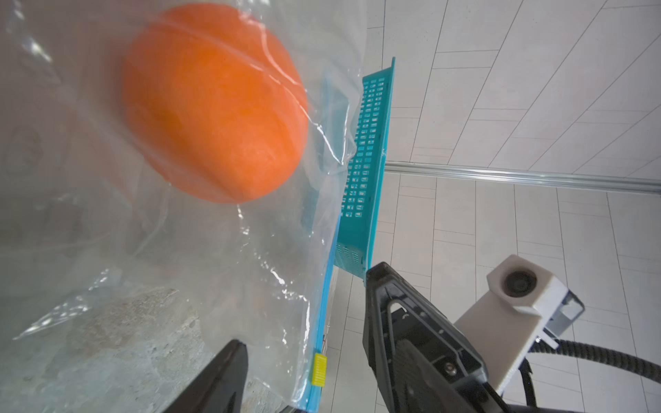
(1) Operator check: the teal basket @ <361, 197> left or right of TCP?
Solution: Looks like right.
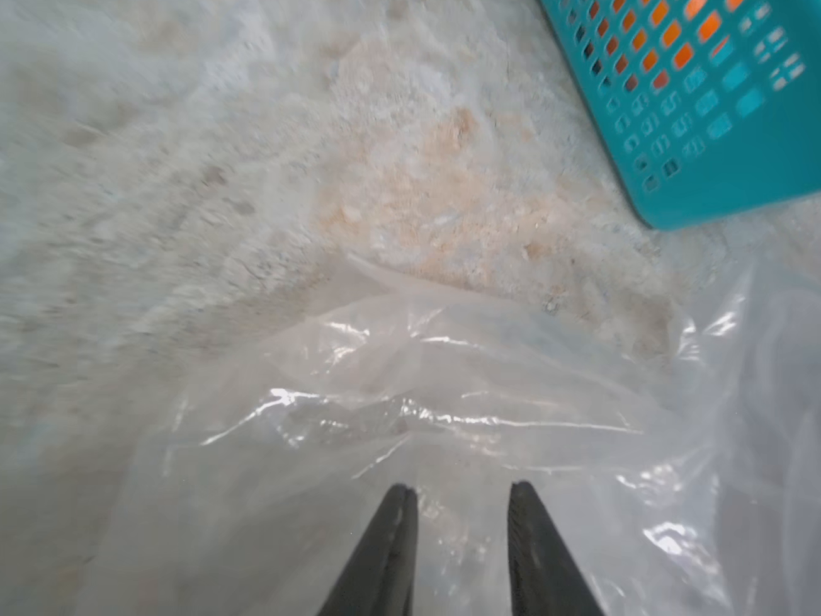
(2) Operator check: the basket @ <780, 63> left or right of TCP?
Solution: Looks like right.
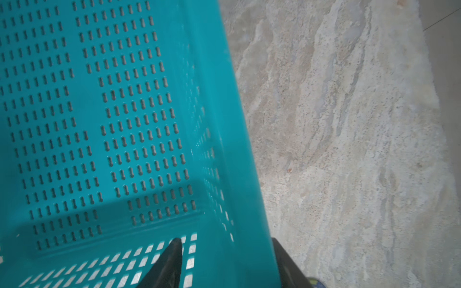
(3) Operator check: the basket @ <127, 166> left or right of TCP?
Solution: Looks like left.
